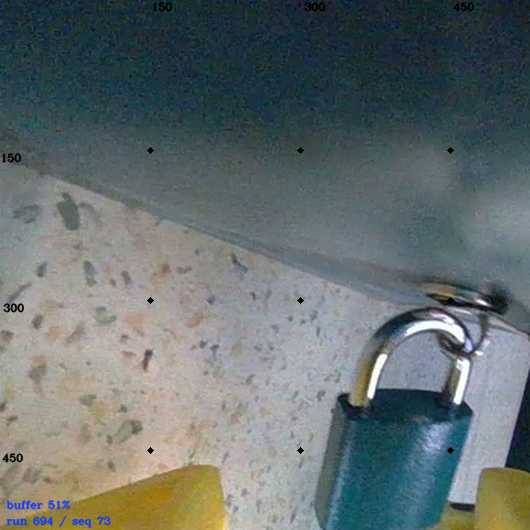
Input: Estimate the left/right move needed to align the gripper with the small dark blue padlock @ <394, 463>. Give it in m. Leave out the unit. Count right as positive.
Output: +0.007
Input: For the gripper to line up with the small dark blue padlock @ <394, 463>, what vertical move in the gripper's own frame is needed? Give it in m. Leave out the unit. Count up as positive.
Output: +0.002
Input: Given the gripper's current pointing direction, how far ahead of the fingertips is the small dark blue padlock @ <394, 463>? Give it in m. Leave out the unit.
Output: 0.005
